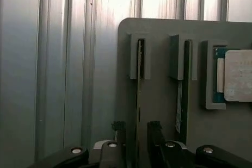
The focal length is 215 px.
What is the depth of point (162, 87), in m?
0.186
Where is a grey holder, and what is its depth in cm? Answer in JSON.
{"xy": [163, 35], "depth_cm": 18.7}
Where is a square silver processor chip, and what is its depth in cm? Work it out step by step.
Position in the image: (245, 75)
Edge pixels: (246, 101), (248, 49)
Apparent size = √((248 - 246)² + (101 - 49)²) = 52 px
Actual size ≈ 4.4 cm
Depth = focal length · actual size / apparent size = 215 · 4.4 / 52 = 18.2 cm
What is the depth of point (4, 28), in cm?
18.3
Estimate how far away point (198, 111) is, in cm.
18.8
